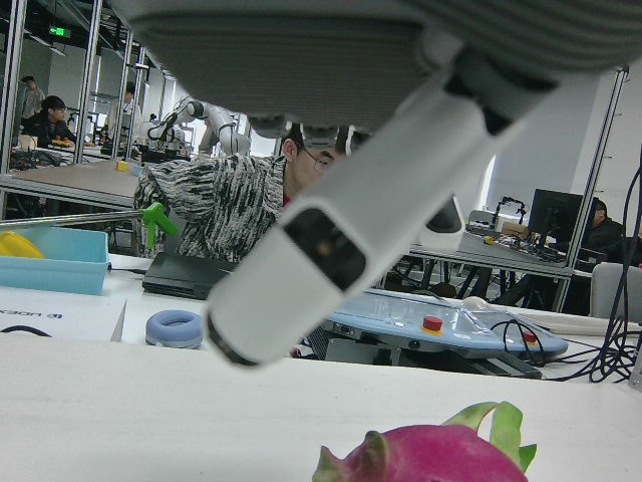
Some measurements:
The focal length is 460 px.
1. Quick one: depth of pixel (367, 320)? I need it in cm. Digits only.
72.3
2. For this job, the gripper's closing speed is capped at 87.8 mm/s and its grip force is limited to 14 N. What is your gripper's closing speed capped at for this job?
87.8 mm/s
3. So which is further, pixel (468, 168) or the fruit near (430, 457)?
fruit near (430, 457)
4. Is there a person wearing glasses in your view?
Yes, a person wearing glasses is behind the table.
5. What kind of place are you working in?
An indoor robotics lab or workshop
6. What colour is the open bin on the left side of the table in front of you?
The open bin is light blue.
